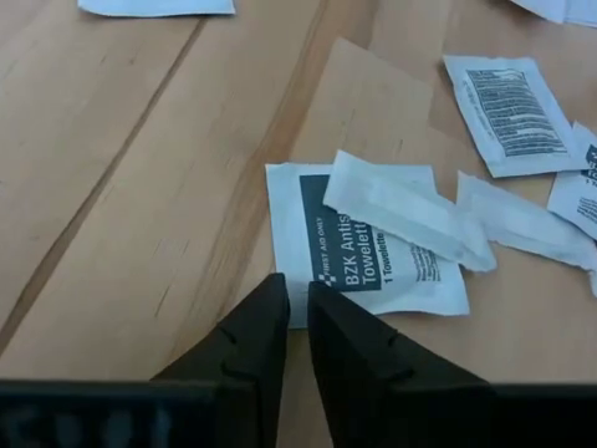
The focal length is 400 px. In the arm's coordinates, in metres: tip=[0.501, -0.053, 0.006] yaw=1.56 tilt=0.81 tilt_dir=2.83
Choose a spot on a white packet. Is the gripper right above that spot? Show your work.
White packet: at (520, 131)
Where the gripper would land: (289, 297)
Error right in the picture ≈ 0.101 m
Error up in the picture ≈ 0.074 m
Picture right, in the arm's axes = (cos(yaw), sin(yaw)) = (cos(1.56), sin(1.56)) = (0.011, 1.000)
Picture up, in the arm's axes = (-sin(yaw), cos(yaw)) = (-1.000, 0.011)
Move = error right * picture right + error up * picture up = 0.101 * (0.011, 1.000) + 0.074 * (-1.000, 0.011) = (-0.073, 0.102) m
New position = tip + move = (0.501, -0.053) + (-0.073, 0.102) = (0.428, 0.049) m
Length of the move = sqrt((-0.073)^2 + 0.102^2) = 0.125 m
Lined up (within 0.02 m)? 0.125 >= 0.02, so no
